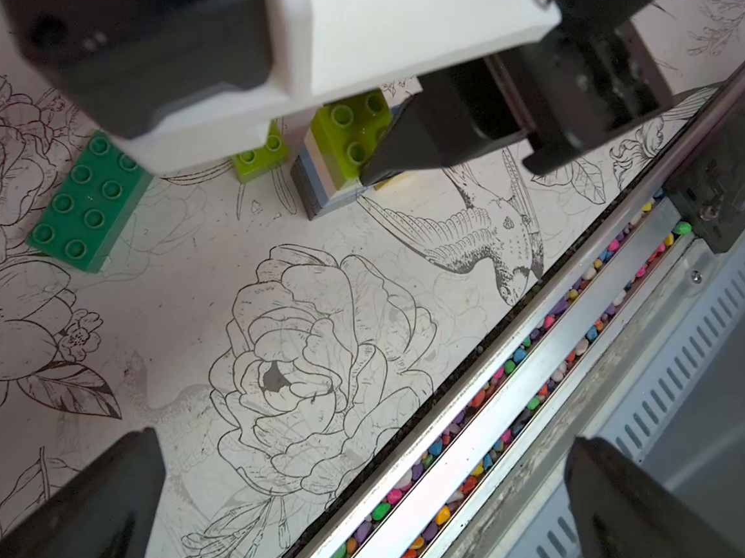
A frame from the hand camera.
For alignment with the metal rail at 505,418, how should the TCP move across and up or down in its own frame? 8.9 cm to the right; 15.1 cm down
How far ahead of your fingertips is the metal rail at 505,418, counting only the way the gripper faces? 13.5 cm
